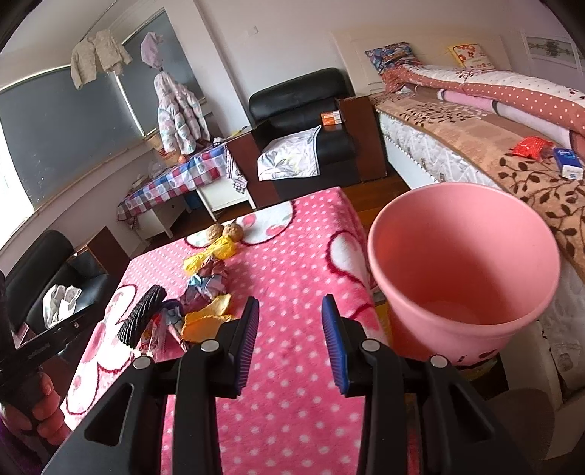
From the camera's viewpoint, the closer of point (445, 354) and point (452, 130) is point (445, 354).
Looking through the camera, point (214, 274) is about 0.285 m away.
The z-distance from the camera to point (466, 113) is 0.524 m.
The real-world distance between point (348, 363) and point (203, 357) is approximately 0.050 m.
From the viewpoint of this photo, point (132, 200) is 1.646 m away.
The distance between the camera and point (203, 357) comes out to 0.068 m.
Point (214, 274) and point (466, 113) are 0.853 m apart.
